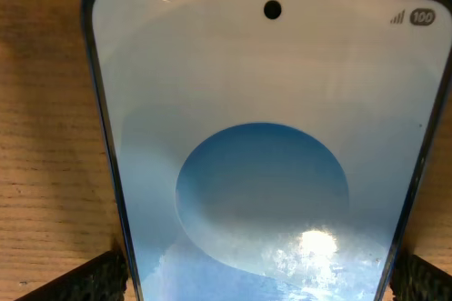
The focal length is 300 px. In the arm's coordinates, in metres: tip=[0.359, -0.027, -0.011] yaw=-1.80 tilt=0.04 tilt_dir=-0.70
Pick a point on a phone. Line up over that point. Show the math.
Phone: pixel (268, 183)
Spot straight below the gripper: (258, 268)
Gap right in the image ≈ 0.002 m
Gap up in the image ≈ 0.035 m
Image right, in the arm's axes = (cos(yaw), sin(yaw)) = (cos(-1.80), sin(-1.80)) = (-0.227, -0.974)
Image up, in the arm's axes = (-sin(yaw), cos(yaw)) = (0.974, -0.227)
Move = gap right × image right + gap up × image up = 0.002 × (-0.227, -0.974) + 0.035 × (0.974, -0.227) = (0.034, -0.010) m
New position = tip + move = (0.359, -0.027) + (0.034, -0.010) = (0.393, -0.037) m
Length of the move = √(0.034² + (-0.010)²) = 0.035 m
Lined up to begin with (within 0.02 m)? 0.035 ≥ 0.02, so no
